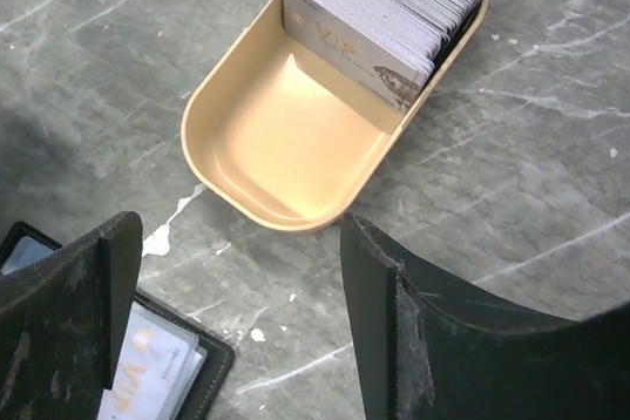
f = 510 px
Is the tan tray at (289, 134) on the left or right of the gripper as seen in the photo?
Right

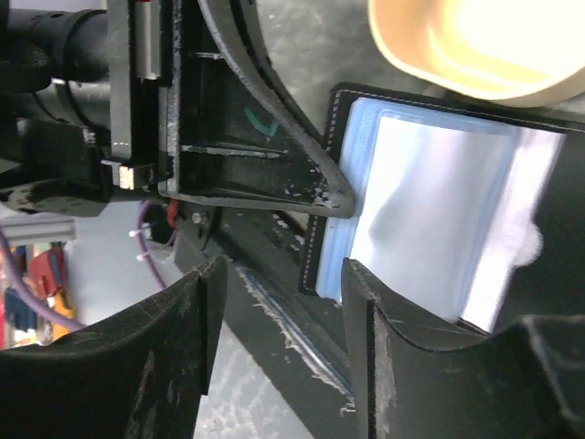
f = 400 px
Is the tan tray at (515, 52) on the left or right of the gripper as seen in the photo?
Right

